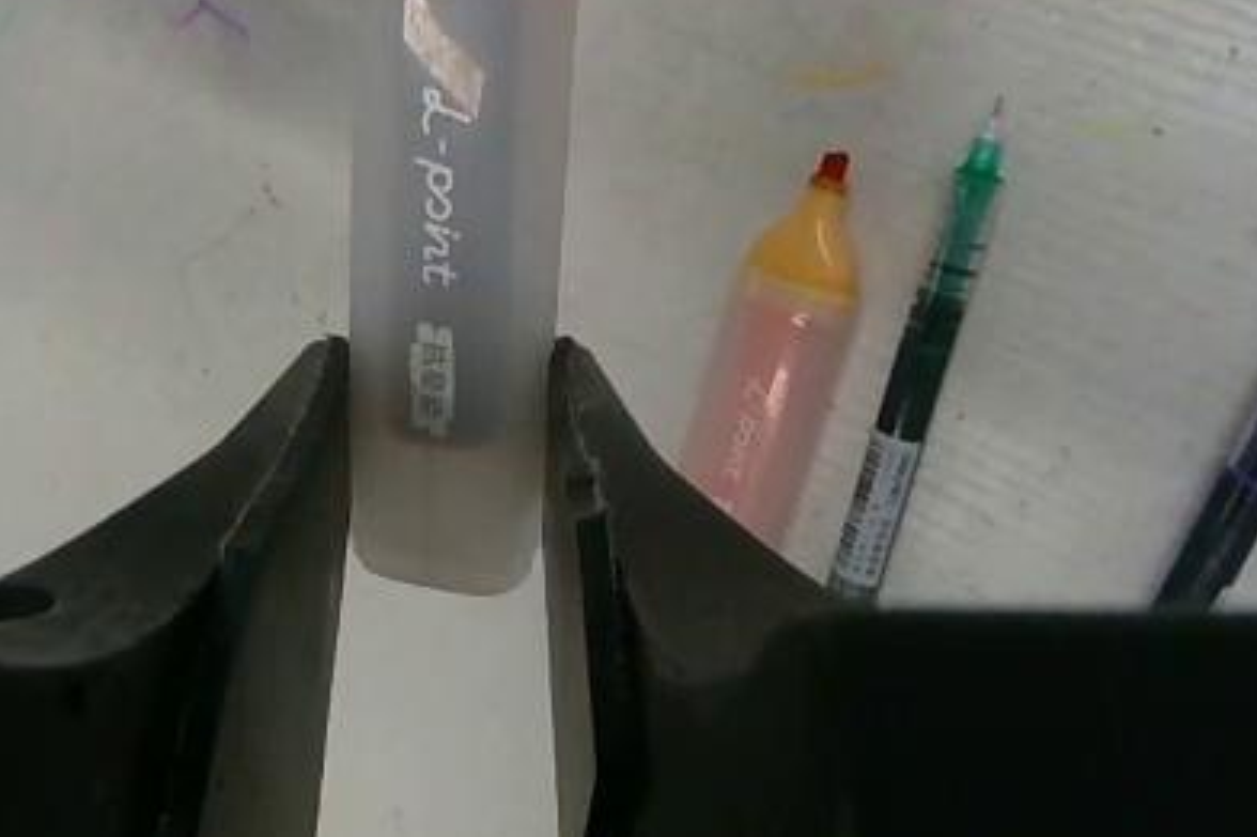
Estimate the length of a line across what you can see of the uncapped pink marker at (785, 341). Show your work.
Real size ≈ 2.5 cm
Edge pixels: (721, 322), (844, 360)
Size in the image = √((844 − 721)² + (360 − 322)²) = 129 px
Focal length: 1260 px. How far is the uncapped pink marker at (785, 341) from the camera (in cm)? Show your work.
Depth = focal length × real size / size in the image = 1260 × 2.5 / 129 = 24.4 cm
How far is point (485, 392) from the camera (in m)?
0.138
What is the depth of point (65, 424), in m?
0.356
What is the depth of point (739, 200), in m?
0.256
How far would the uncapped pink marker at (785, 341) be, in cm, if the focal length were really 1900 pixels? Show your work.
Depth = focal length × real size / size in the image = 1900 × 2.5 / 129 = 36.8 cm
